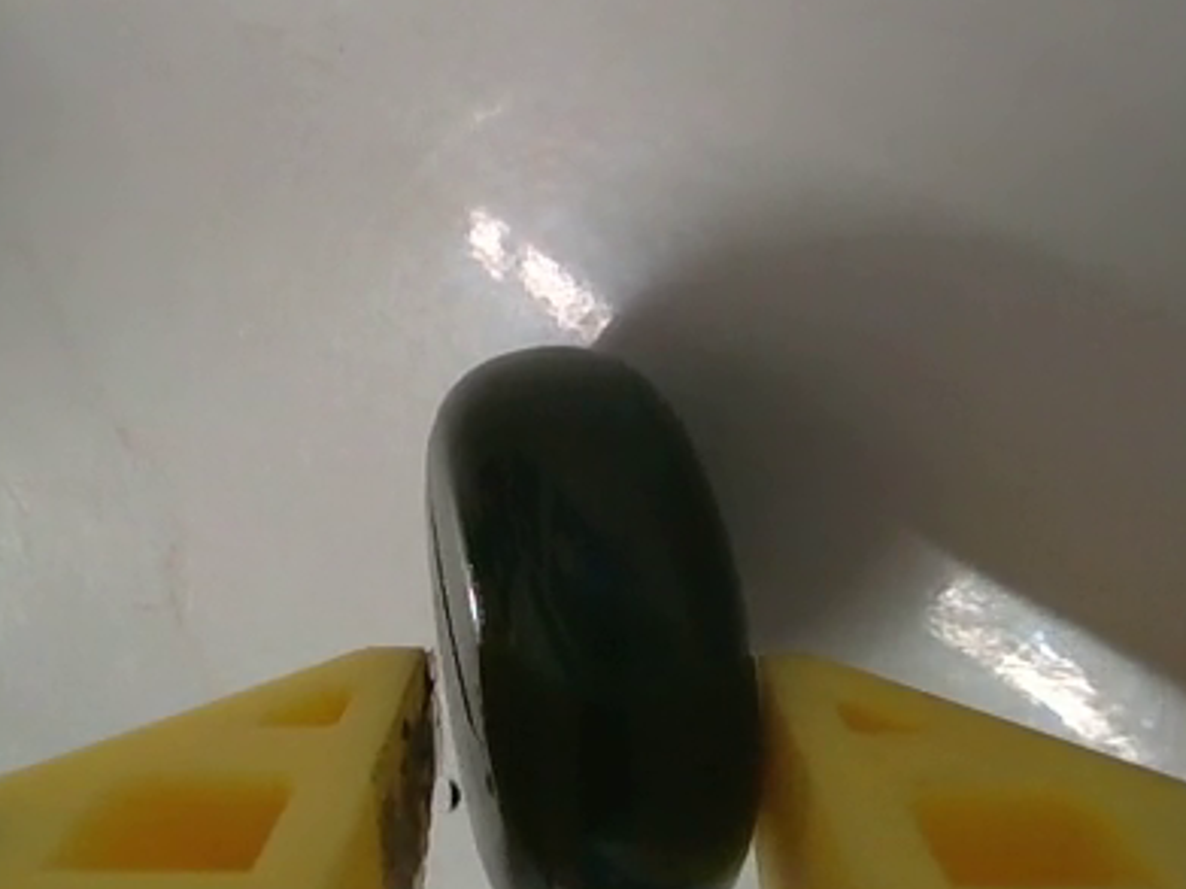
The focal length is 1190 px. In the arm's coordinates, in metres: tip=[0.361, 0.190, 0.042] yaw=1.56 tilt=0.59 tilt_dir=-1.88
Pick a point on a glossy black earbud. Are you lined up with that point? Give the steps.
Glossy black earbud: at (599, 681)
Going straight down, the gripper lands at: (593, 706)
Error right in the image ≈ 0.005 m
Error up in the image ≈ 0.008 m
Image right, in the arm's axes = (cos(yaw), sin(yaw)) = (cos(1.56), sin(1.56)) = (0.011, 1.000)
Image up, in the arm's axes = (-sin(yaw), cos(yaw)) = (-1.000, 0.011)
Move = error right * image right + error up * image up = 0.005 * (0.011, 1.000) + 0.008 * (-1.000, 0.011) = (-0.008, 0.005) m
Target = tip + move = (0.361, 0.190) + (-0.008, 0.005) = (0.353, 0.195) m
Length of the move = sqrt((-0.008)^2 + 0.005^2) = 0.009 m
Lined up (within 0.02 m)? 0.009 < 0.02, so yes
